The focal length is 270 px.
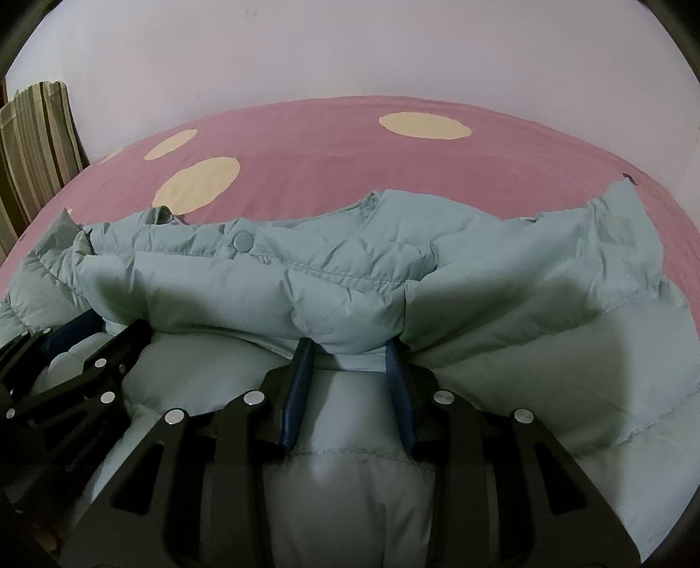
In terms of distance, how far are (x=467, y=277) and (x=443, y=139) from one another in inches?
8.37

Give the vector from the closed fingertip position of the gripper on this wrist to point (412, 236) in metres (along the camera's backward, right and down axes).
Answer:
(-0.006, 0.031, -0.061)

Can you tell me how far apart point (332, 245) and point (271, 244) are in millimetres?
31

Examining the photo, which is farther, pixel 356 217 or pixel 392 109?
pixel 392 109

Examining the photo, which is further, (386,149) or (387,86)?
(387,86)

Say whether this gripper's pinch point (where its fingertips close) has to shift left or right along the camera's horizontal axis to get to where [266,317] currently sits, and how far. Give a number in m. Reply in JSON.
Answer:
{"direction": "left", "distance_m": 0.035}

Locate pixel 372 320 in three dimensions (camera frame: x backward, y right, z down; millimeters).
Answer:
(-100, 9, 14)

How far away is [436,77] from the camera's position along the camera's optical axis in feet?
1.152

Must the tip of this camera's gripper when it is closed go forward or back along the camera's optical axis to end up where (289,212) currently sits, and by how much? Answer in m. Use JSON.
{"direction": "forward", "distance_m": 0.043}

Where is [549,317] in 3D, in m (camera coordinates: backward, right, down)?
(-0.098, 0.090, 0.015)

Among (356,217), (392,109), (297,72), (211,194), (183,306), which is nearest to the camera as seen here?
(183,306)

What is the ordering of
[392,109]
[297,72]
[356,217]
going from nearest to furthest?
[356,217] → [392,109] → [297,72]

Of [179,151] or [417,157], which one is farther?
[179,151]

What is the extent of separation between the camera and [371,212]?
157mm

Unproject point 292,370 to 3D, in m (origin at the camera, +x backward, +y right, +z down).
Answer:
(-0.086, -0.019, 0.029)

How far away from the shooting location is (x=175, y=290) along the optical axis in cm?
11.0

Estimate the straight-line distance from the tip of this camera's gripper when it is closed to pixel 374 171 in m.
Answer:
0.146

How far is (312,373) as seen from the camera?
0.319ft

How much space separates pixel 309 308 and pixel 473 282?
6.6 centimetres

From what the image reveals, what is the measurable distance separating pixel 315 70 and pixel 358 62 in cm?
7.9

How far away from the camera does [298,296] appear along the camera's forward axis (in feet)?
0.349

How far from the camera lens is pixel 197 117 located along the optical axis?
448 mm

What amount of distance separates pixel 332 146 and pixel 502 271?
0.201m

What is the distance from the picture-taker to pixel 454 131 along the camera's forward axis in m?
0.261

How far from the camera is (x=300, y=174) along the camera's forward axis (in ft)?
0.668

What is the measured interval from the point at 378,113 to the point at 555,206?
0.245 metres

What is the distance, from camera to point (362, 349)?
0.104m
